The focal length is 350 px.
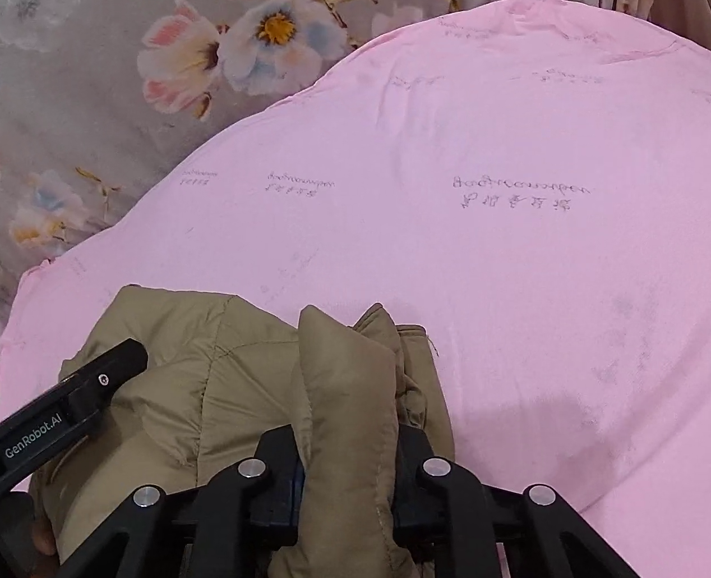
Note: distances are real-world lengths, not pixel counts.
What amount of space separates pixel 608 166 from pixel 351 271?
19.9cm

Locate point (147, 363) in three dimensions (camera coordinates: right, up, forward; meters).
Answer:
(-0.103, -0.035, 0.146)

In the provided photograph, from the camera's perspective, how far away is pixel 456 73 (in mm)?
375

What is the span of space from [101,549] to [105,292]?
1.768ft

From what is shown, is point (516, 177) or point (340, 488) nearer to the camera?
point (340, 488)

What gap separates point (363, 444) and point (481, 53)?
540 mm

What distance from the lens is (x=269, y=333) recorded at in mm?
140

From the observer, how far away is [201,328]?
0.473 feet

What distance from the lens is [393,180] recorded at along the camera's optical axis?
0.892ft

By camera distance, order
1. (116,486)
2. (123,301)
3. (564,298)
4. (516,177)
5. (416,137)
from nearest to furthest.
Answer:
(116,486)
(564,298)
(123,301)
(516,177)
(416,137)

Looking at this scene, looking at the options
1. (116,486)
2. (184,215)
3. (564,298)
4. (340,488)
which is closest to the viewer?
(340,488)

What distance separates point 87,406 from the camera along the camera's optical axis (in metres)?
0.103

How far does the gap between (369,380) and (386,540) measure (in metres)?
0.042

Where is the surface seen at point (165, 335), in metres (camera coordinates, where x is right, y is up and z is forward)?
(-0.092, -0.021, 0.149)

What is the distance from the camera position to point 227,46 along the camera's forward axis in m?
0.461

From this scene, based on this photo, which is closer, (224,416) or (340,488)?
(340,488)

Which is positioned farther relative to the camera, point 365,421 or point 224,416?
point 224,416

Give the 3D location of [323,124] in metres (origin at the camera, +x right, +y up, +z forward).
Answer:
(-0.040, 0.215, 0.416)

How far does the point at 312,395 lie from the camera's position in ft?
0.294

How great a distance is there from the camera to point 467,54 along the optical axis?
41.2 cm

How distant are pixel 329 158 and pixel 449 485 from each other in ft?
1.106

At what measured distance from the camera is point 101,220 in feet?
2.065

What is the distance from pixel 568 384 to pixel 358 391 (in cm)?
9.5
